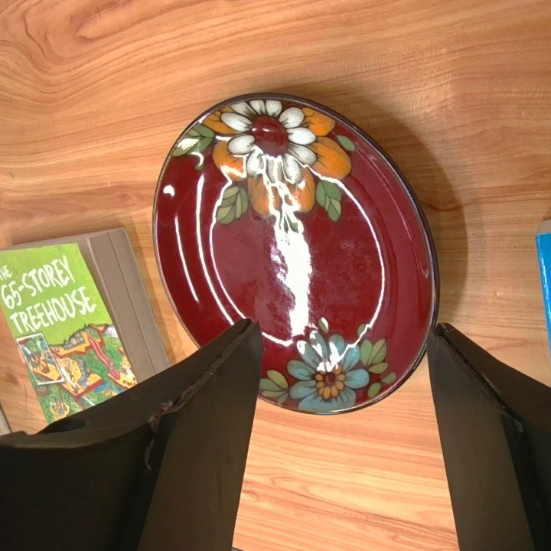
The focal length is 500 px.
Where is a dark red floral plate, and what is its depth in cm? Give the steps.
Location: (296, 247)
Edges: (199, 118), (391, 391)
Apparent size = √((391 − 199)² + (391 − 118)²) = 334 px
Physical size ≈ 15.5 cm
Depth = focal length × physical size ÷ apparent size = 500 × 15.5 ÷ 334 = 23.2 cm
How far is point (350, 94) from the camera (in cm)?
21.3
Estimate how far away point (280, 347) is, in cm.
26.5
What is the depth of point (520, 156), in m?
0.191
